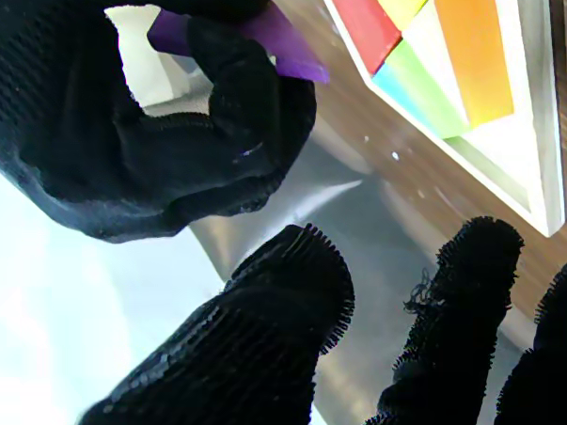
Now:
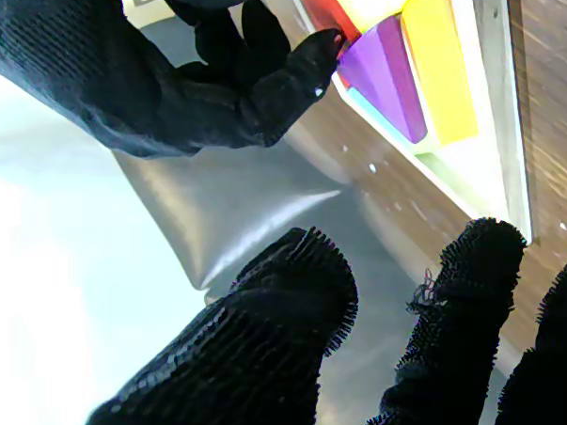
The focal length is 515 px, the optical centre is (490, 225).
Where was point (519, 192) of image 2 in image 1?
[554, 171]
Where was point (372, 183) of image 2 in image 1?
[394, 172]
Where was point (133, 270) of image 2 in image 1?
[163, 265]
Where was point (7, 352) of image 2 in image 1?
[46, 348]
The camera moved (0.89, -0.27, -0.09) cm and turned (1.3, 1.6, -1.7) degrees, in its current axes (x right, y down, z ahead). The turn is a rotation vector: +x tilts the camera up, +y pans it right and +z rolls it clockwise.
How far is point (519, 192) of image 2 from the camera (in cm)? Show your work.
Same point in image 1: (554, 171)
Lens distortion: small
With the camera's turn undone = (554, 171) rotated by (-1.3, -1.6, 1.7) degrees = (541, 185)
Parallax in x = 541 - 519 = 22 px
Pixels from centre = 541 - 490 = 51 px
Depth = (focal length * move right - pixels from centre * move ahead) / parallax = (515 * 0.89 - 51 * (-0.09)) / 22 = (458.35 - (-4.59)) / 22 = 462.94 / 22 = 21.0 cm
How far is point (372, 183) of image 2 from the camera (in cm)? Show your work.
Same point in image 1: (394, 172)
Lens distortion: small
With the camera's turn undone = (394, 172) rotated by (-1.3, -1.6, 1.7) degrees = (381, 180)
Parallax in x = 381 - 372 = 9 px, too small to triangulate
Depth by eye ~ 54.1 cm
